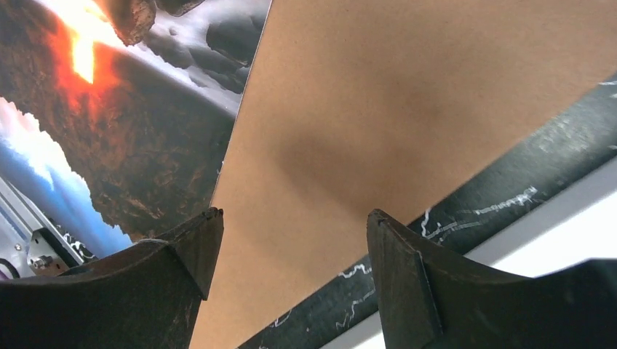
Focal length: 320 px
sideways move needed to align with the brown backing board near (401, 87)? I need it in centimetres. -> right 5.4 cm
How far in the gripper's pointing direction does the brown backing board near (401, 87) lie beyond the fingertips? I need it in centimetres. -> 4.9 cm
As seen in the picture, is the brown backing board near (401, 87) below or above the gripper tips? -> above
